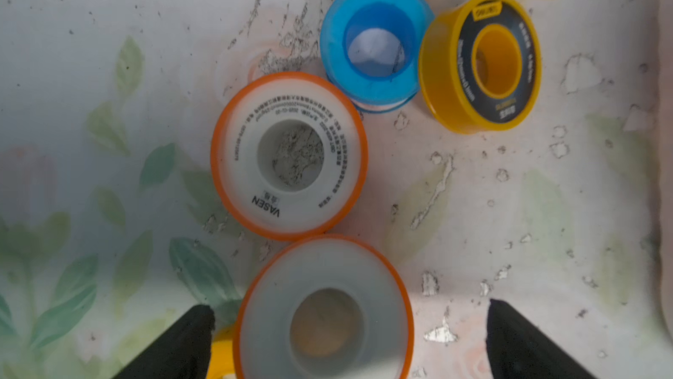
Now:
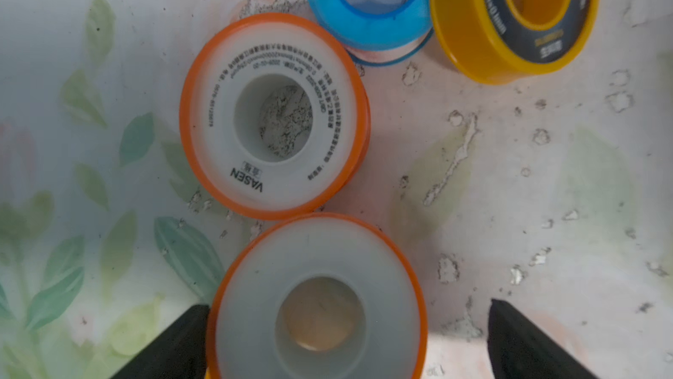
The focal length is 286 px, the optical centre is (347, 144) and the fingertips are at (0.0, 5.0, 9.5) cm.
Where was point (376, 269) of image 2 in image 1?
[375, 281]
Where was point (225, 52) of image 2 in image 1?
[252, 100]
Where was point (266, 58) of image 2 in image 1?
[286, 106]
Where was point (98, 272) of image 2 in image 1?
[111, 289]
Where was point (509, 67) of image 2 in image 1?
[476, 124]
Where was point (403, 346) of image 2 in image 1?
[394, 350]
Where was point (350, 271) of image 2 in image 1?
[353, 284]
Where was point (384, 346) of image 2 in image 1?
[378, 350]
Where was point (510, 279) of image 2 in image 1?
[480, 291]
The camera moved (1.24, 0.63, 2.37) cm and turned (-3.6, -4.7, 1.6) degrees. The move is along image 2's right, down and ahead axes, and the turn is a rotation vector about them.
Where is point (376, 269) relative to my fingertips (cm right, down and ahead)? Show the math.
Same point in image 1: (375, 281)
Lens distortion: small
With the camera's turn undone = (375, 281) rotated by (3.6, 4.7, -1.6) degrees = (401, 260)
Parallax in x = 401 - 376 = 25 px
Pixels from centre = 401 - 347 = 54 px
Depth = (focal length × move right - pixels from centre × move ahead) / parallax = (286 × 1.24 - 54 × 2.37) / 25 = (354.64 - 127.98) / 25 = 226.66 / 25 = 9.1 cm
Right of the camera ≈ 0.9 cm
Down from the camera ≈ 3.7 cm
Offset = (right, down, depth) - fingertips = (0.9, 3.7, 9.1) - (0.0, 5.0, 9.5) = (0.9, -1.3, -0.4) cm
Would the fingertips close on that exact spot? maybe
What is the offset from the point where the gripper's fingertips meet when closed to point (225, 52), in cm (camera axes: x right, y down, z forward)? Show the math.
Same point in image 1: (252, 100)
Lens distortion: small
With the camera's turn undone = (252, 100) rotated by (3.6, 4.7, -1.6) degrees = (275, 85)
Parallax in x = 275 - 225 = 50 px
Pixels from centre = 275 - 347 = -72 px
Depth = (focal length × move right - pixels from centre × move ahead) / parallax = (286 × 1.24 - (-72) × 2.37) / 50 = (354.64 - (-170.64)) / 50 = 525.28 / 50 = 10.5 cm
Right of the camera ≈ -4.5 cm
Down from the camera ≈ -3.2 cm
Offset = (right, down, depth) - fingertips = (-4.5, -3.2, 10.5) - (0.0, 5.0, 9.5) = (-4.5, -8.2, 1.0) cm
Would the fingertips close on that exact spot? no
